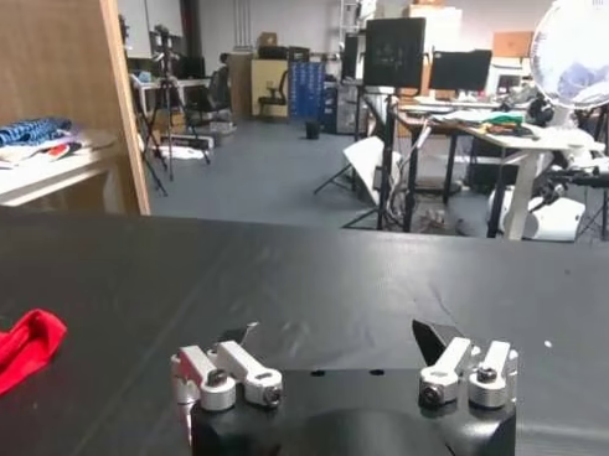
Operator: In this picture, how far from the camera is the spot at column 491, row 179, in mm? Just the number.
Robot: 3627
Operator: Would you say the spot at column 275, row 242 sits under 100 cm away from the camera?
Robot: yes
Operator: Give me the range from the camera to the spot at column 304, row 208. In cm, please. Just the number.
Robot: 310.4
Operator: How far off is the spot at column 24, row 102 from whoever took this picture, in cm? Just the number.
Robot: 140.9
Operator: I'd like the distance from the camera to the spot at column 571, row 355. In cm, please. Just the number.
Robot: 35.3
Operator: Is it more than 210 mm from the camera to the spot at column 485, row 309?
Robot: yes
